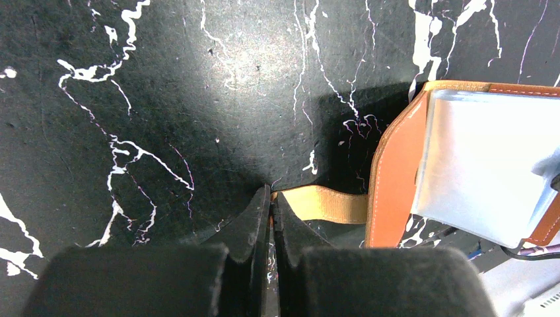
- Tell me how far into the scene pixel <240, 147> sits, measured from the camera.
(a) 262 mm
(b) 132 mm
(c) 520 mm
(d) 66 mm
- (b) 132 mm
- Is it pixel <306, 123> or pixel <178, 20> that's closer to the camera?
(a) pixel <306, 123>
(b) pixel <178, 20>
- (b) pixel <178, 20>
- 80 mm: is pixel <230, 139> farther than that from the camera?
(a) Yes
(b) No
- (a) Yes
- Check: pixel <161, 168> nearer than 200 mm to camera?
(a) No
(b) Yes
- (b) Yes
